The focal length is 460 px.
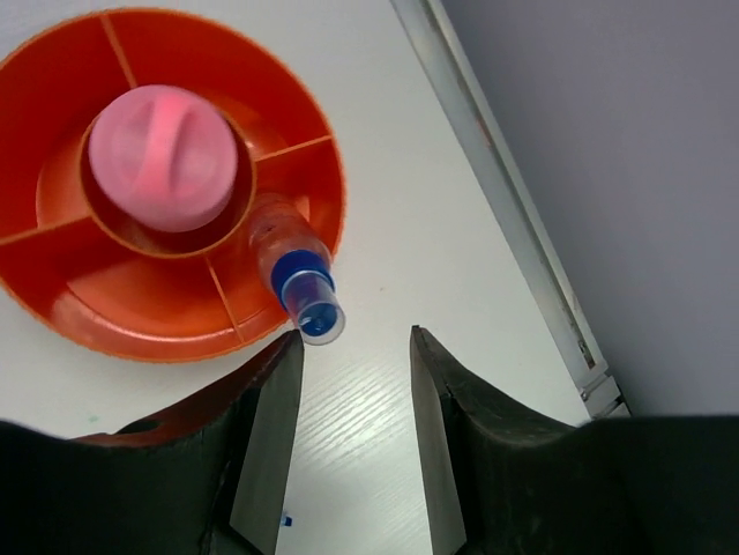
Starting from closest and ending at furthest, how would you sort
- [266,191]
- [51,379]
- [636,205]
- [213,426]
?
1. [213,426]
2. [266,191]
3. [51,379]
4. [636,205]

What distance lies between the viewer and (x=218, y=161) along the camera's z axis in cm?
13.9

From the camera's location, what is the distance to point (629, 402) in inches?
16.31

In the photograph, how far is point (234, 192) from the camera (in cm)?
16.7

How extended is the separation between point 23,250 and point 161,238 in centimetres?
6.5

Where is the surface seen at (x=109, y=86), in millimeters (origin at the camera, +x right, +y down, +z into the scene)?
(-123, -91, 211)

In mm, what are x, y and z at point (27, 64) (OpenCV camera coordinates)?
(-134, -84, 176)

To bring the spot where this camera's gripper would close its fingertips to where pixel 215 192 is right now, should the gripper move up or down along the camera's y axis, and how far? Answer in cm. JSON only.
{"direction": "up", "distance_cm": 4.6}

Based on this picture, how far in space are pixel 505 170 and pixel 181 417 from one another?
33.7cm

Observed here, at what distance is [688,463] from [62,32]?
23.3 centimetres

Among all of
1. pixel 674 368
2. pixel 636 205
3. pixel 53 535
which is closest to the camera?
pixel 53 535

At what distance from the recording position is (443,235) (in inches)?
13.16

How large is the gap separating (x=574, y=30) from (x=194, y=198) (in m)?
0.27

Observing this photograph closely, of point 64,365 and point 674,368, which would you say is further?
point 674,368

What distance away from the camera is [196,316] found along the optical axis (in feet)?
0.80

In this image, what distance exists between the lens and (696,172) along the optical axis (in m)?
0.26

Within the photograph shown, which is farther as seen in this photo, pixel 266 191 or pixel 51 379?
pixel 51 379

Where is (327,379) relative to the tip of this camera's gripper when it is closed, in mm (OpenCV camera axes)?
(-24, 47, 156)

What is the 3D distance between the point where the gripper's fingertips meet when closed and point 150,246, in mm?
84

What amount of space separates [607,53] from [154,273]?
0.29 meters

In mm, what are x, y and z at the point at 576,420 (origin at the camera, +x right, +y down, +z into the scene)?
(170, 115, 375)

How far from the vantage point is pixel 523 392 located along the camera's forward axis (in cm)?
35.7

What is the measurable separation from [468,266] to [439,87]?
0.451 ft

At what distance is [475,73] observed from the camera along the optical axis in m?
0.36

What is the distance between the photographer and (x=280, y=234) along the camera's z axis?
0.19 m

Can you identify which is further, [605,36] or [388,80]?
[388,80]

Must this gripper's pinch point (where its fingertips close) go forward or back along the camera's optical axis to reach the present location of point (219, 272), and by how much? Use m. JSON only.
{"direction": "forward", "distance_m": 0.096}
